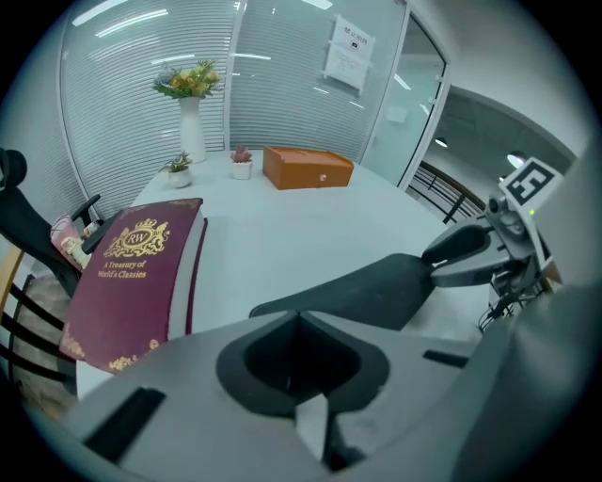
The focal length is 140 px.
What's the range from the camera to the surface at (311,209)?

29.6 cm.

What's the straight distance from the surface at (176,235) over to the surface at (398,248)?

36.4 cm.

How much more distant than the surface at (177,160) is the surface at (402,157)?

123.7 cm.

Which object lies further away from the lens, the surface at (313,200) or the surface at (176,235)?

The surface at (313,200).

